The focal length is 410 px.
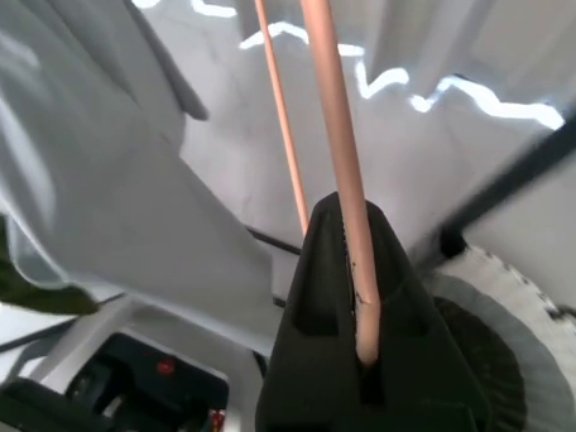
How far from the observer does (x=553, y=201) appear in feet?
3.67

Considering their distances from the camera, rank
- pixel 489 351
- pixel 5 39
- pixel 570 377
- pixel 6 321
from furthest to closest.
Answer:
pixel 6 321
pixel 489 351
pixel 570 377
pixel 5 39

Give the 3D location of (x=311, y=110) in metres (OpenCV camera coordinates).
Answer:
(0.074, -0.322, 1.242)

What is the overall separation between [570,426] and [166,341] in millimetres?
794

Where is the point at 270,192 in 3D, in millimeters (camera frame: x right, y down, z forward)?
(-46, -69, 1191)

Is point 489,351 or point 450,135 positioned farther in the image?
point 450,135

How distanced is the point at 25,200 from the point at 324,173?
1029 millimetres

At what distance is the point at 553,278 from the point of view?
3.508ft

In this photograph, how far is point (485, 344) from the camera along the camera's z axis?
0.89m

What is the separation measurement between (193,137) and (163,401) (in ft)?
2.41

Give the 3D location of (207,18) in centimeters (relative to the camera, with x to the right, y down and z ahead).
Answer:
(-25.9, -64.6, 134.5)

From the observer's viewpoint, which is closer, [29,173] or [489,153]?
[29,173]

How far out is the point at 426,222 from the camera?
1121mm

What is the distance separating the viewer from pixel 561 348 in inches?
25.90

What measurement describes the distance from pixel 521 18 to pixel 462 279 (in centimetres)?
61.8

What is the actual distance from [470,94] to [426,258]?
0.99 metres

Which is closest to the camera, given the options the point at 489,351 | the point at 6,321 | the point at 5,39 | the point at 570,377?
the point at 5,39

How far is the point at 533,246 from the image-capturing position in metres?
1.09

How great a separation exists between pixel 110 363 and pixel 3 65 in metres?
0.82

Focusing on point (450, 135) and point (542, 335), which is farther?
point (450, 135)

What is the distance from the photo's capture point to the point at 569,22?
84.6 centimetres

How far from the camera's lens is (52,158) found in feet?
0.68

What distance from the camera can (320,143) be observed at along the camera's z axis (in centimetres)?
121.3
